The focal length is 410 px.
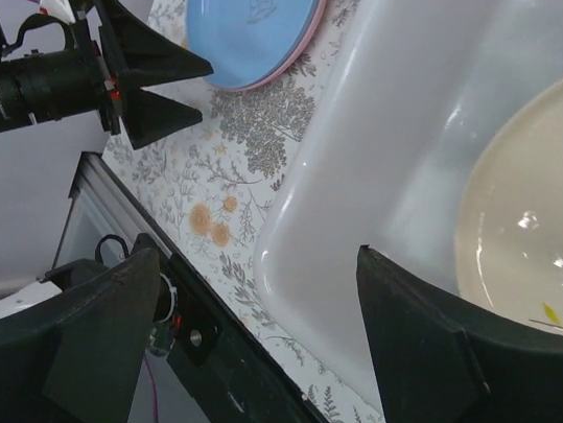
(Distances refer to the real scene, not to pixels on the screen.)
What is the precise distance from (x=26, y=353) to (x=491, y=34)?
34.7 centimetres

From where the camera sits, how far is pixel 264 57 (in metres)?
0.422

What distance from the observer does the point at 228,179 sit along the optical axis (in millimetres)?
475

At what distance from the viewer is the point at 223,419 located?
48.2cm

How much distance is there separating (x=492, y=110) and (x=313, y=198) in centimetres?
15.2

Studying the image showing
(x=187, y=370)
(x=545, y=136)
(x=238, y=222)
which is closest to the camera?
(x=545, y=136)

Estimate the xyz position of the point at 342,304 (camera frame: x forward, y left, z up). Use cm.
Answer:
(27.3, -3.9, -6.1)

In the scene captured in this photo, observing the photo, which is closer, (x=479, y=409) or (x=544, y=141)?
(x=479, y=409)

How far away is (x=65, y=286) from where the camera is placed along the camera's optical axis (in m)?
0.421

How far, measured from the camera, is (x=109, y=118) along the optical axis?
36.1cm

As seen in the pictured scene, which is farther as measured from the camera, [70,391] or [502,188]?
[502,188]

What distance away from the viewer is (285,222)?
269 millimetres

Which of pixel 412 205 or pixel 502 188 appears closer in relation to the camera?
pixel 502 188

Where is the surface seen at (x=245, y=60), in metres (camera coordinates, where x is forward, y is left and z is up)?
(0.438, 0.039, 0.163)

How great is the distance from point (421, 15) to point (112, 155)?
1.706 ft

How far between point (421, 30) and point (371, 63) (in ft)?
0.159

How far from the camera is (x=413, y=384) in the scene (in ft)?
0.318

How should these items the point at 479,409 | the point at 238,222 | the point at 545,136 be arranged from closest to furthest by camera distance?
the point at 479,409 < the point at 545,136 < the point at 238,222

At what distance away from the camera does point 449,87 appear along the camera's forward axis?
12.47 inches

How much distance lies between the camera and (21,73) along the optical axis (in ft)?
1.069

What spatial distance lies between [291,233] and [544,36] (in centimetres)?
21.9

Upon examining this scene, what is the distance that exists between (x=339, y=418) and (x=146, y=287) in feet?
1.052

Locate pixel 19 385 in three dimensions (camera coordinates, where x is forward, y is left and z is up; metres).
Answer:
(0.063, 0.041, -0.028)
